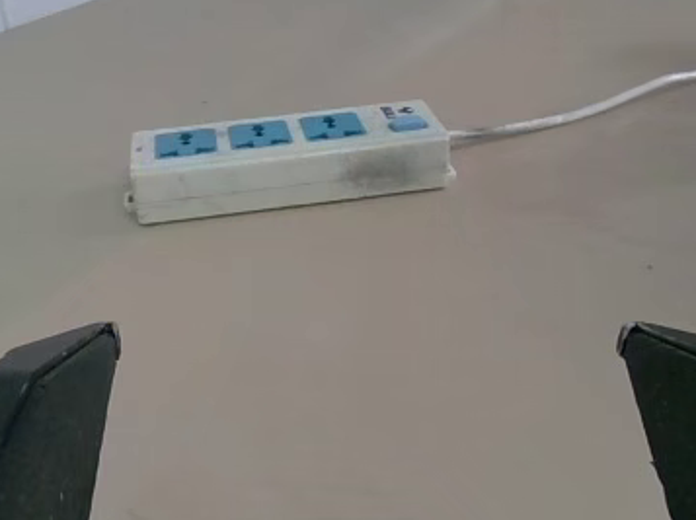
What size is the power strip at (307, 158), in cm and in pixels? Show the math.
Physical span ~ 16.6 cm
Edge pixels: (128, 180), (450, 141)
Apparent span = sqrt((450 - 128)**2 + (180 - 141)**2) = 324 px
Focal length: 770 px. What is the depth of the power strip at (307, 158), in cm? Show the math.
Depth = focal length * physical span / apparent span = 770 * 16.6 / 324 = 39.5 cm
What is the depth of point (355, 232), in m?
0.382
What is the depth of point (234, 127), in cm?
41.9
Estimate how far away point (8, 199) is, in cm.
42.4
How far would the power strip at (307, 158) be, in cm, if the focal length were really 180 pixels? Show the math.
Depth = focal length * physical span / apparent span = 180 * 16.6 / 324 = 9.2 cm
